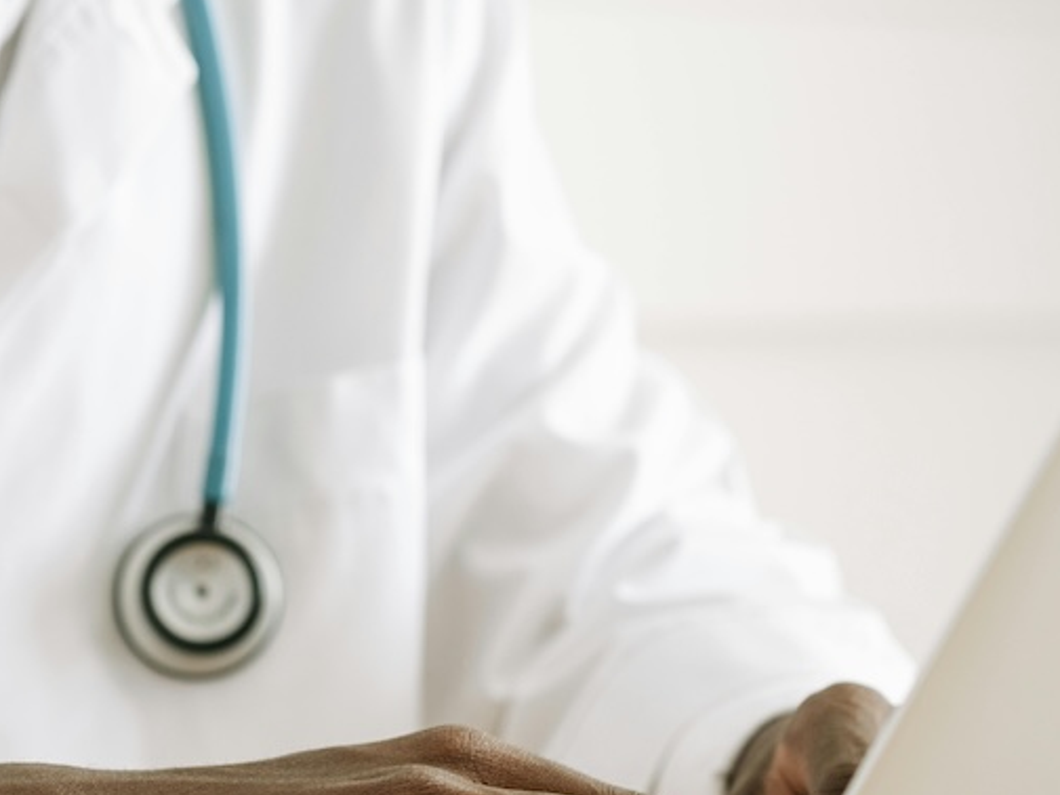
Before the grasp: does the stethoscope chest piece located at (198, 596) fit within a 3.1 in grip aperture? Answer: Yes.
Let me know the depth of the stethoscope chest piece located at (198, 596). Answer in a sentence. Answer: Looking through the camera, the stethoscope chest piece located at (198, 596) is about 34.8 in away.
